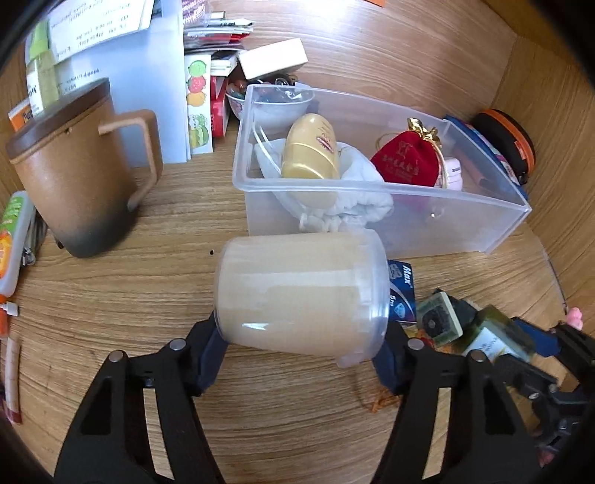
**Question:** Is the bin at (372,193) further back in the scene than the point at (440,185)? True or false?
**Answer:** False.

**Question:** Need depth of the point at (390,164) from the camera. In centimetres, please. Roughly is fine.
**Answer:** 18cm.

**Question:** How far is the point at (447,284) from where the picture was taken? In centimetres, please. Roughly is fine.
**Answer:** 16cm.

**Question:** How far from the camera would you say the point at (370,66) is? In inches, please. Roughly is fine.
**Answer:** 10in.

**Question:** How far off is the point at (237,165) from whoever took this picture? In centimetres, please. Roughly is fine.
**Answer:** 9cm.

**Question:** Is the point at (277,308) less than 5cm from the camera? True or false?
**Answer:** False.

